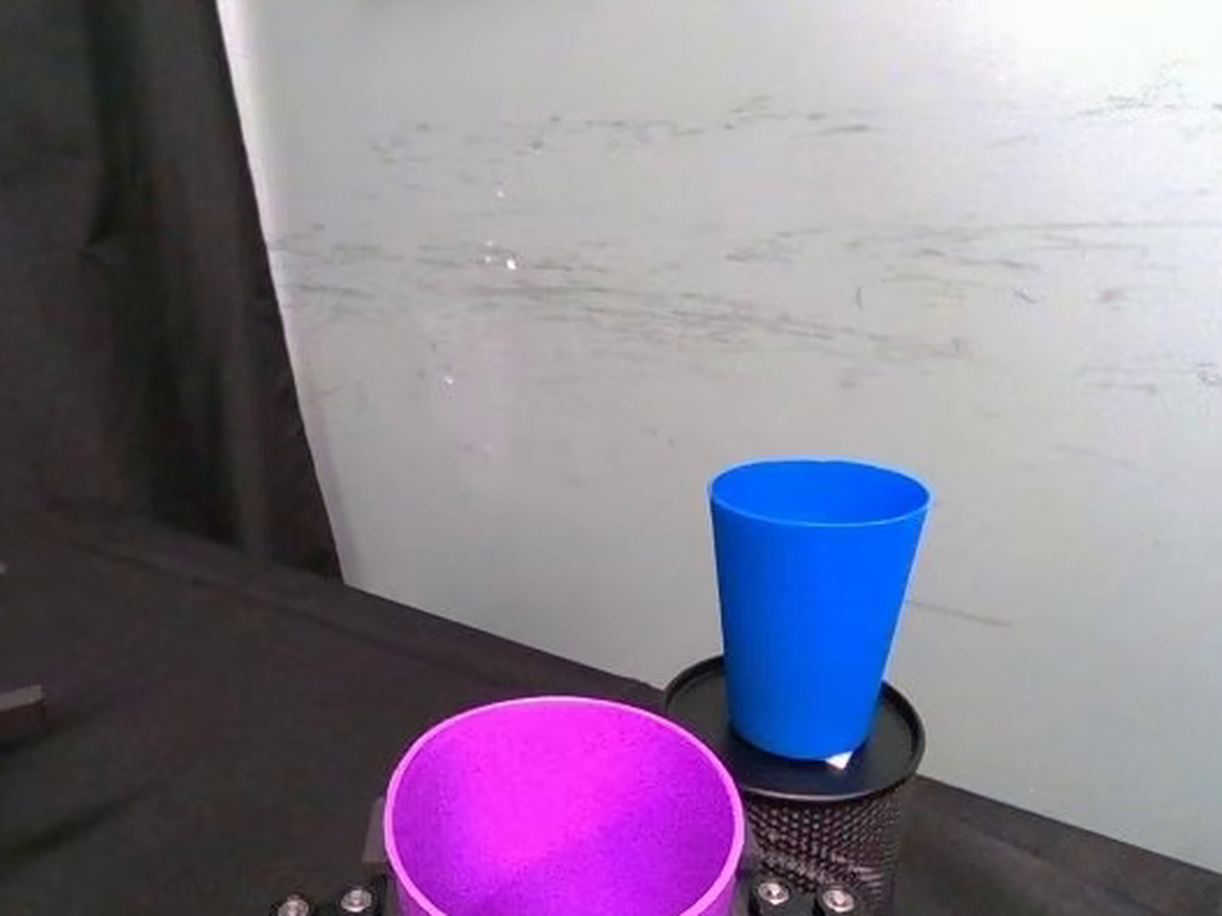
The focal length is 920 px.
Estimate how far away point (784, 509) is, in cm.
30.1
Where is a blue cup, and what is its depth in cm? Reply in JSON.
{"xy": [812, 534], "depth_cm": 24.6}
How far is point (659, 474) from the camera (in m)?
0.771
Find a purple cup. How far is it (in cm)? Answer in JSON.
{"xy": [566, 831], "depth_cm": 16.2}
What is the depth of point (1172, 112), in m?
0.479
